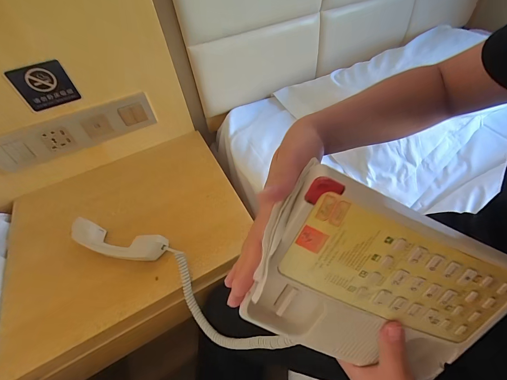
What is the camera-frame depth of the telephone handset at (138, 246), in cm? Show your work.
Opposite edges: (71, 229), (166, 250)
Actual size parallel to the image plane ≈ 19.9 cm
Apparent size = sqrt((166 - 71)^2 + (250 - 229)^2) = 97 px
Focal length ≈ 270 px
Depth = focal length * actual size / apparent size = 270 * 19.9 / 97 = 55.4 cm
